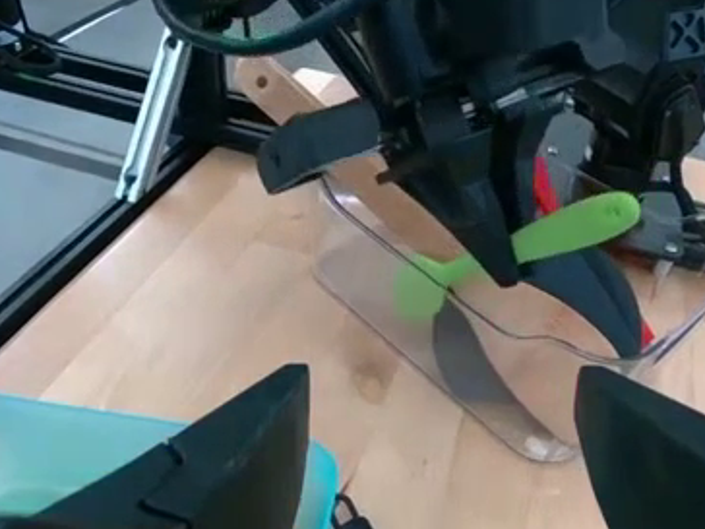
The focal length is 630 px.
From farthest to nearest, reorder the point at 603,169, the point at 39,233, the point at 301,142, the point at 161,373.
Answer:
the point at 39,233
the point at 603,169
the point at 161,373
the point at 301,142

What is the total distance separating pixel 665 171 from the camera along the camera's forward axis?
0.47 meters

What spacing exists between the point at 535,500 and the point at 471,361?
0.302 ft

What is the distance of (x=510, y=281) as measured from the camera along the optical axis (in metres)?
0.28

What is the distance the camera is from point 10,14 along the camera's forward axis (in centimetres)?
62.3

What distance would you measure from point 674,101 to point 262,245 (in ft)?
1.02

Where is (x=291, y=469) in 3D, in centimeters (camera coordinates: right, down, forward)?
(-0.9, 3.0, 9.2)

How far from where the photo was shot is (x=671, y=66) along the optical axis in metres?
0.40

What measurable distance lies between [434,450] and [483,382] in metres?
0.06

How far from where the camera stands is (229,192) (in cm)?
53.4

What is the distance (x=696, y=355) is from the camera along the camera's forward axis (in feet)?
1.38

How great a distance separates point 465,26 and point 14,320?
34.1 centimetres

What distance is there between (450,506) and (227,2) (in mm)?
262

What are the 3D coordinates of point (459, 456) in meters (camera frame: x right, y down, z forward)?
(0.062, 0.109, 0.352)

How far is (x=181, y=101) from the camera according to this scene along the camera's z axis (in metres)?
0.55

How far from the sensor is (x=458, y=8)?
22.7 cm

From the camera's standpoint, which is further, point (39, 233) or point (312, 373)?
point (39, 233)

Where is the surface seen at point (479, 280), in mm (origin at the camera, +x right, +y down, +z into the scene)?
(70, 9, 339)

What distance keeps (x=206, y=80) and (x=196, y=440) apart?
1.694 ft

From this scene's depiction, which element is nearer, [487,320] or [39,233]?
[487,320]

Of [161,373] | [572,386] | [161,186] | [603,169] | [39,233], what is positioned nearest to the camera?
[572,386]

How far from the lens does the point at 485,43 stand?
0.23 metres

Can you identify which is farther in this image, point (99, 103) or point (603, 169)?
point (99, 103)
